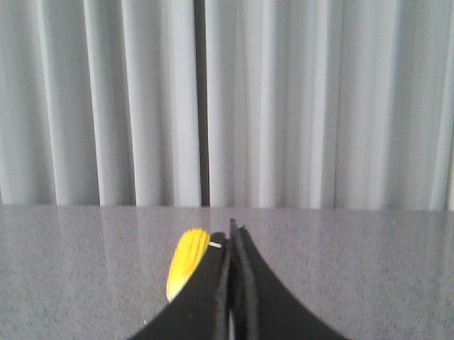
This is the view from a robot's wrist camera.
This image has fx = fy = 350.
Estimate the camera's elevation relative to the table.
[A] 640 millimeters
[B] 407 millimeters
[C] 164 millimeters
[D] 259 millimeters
[D]
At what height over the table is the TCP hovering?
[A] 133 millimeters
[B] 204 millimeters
[B]
